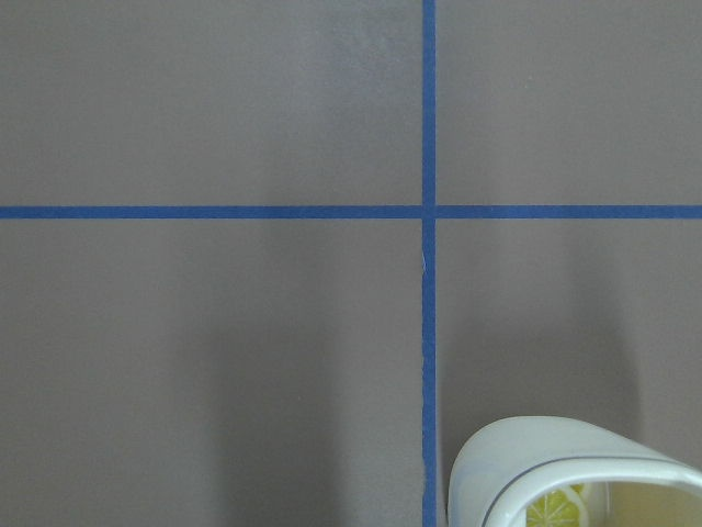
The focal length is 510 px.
Prompt: Could you estimate how far the surface at (x=171, y=213) is from the camera?
Options: 188 millimetres | 392 millimetres | 90 millimetres | 43 millimetres
Response: 392 millimetres

Prompt: How far is the surface at (x=358, y=315) from where the picture was taken?
Options: 560 millimetres | 1223 millimetres | 379 millimetres | 828 millimetres
Response: 379 millimetres

Prompt: How far is the surface at (x=121, y=214) from where the picture was taken?
Options: 394 millimetres | 258 millimetres
Response: 394 millimetres

